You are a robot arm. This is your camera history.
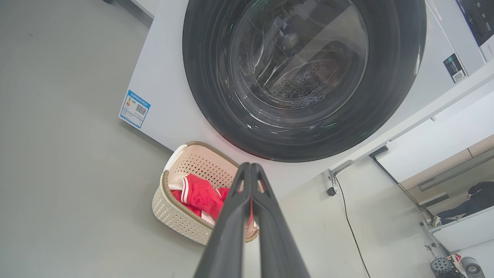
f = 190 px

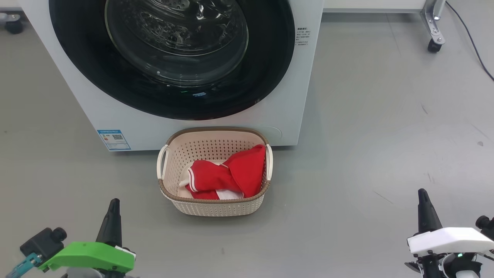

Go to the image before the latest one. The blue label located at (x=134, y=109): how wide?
roughly 0.067 meters
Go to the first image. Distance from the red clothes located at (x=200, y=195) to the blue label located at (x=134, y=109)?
roughly 0.288 meters
